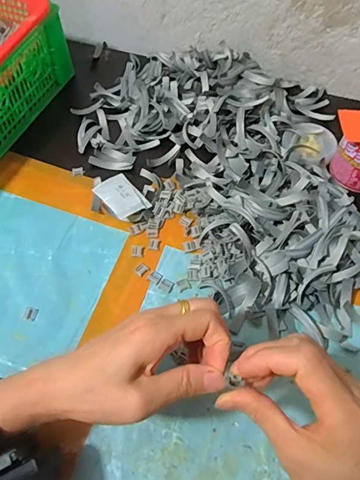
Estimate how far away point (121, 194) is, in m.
0.448
